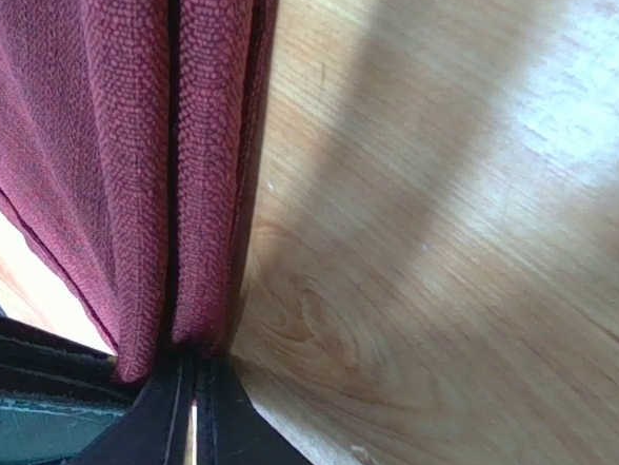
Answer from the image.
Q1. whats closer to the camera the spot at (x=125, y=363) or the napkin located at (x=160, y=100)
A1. the napkin located at (x=160, y=100)

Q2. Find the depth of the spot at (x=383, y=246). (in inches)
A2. 3.8 inches

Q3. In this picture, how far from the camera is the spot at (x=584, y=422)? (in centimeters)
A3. 8.4 centimeters

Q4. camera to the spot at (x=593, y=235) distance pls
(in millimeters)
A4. 75 millimeters

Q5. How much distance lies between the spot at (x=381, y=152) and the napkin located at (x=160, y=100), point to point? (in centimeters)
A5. 3.3 centimeters

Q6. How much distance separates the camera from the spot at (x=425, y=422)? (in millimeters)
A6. 105 millimeters

